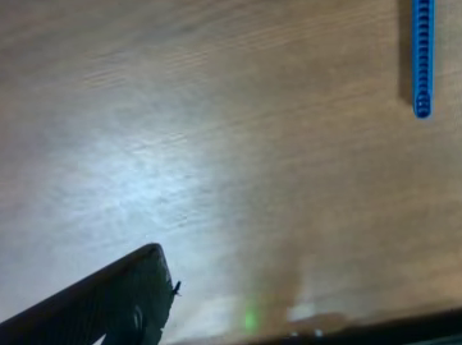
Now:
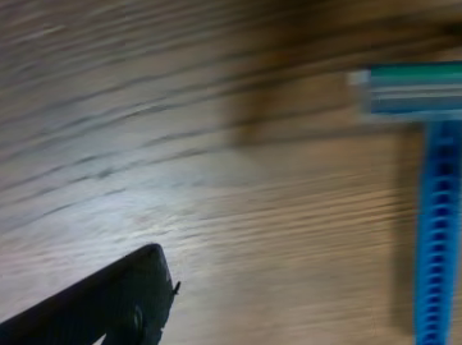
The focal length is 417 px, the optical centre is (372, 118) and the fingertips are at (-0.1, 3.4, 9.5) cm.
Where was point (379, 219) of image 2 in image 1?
[389, 18]
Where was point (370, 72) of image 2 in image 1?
out of view
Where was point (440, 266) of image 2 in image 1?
[425, 47]
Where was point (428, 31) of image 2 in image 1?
out of view
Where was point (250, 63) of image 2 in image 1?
out of view
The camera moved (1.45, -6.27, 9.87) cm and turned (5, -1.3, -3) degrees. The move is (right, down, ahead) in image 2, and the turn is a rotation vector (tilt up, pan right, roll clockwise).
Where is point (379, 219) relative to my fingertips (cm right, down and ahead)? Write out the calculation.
Match in image 1: (389, 18)
Lens distortion: small
Corrected for the turn = (389, 18) rotated by (-5, 1.3, 3) degrees = (402, 57)
Disparity in y = 57 − 219 = -162 px
Pixels from centre = 57 − 118 = -61 px
Depth = (focal length × move down − pixels from centre × move ahead) ÷ disparity = (417 × (-6.27) − (-61) × 9.87) ÷ (-162) = (-2614.59 − (-602.07)) ÷ (-162) = -2012.52 ÷ (-162) = 12.4 cm
Right of the camera = (x − centre x) × depth ÷ focal length = (379 − 372) × 12.4 ÷ 417 = 0.2 cm
Down from the camera = (y − centre y) × depth ÷ focal length = (219 − 118) × 12.4 ÷ 417 = 3.0 cm
Offset = (right, down, depth) − fingertips = (0.2, 3.0, 12.4) − (-0.1, 3.4, 9.5) = (0.3, -0.4, 2.9) cm
Between the fingers? no
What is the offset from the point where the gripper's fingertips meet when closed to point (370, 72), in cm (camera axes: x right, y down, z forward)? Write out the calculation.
Match in image 1: out of view, so can't triangulate
Depth ≈ 8.5 cm
Right of the camera = (x − centre x) × depth ÷ focal length = (370 − 372) × 8.5 ÷ 417 = 0.0 cm
Down from the camera = (y − centre y) × depth ÷ focal length = (72 − 118) × 8.5 ÷ 417 = -0.9 cm
Offset = (right, down, depth) − fingertips = (0.0, -0.9, 8.5) − (-0.1, 3.4, 9.5) = (0.1, -4.3, -1.0) cm
Between the fingers? no
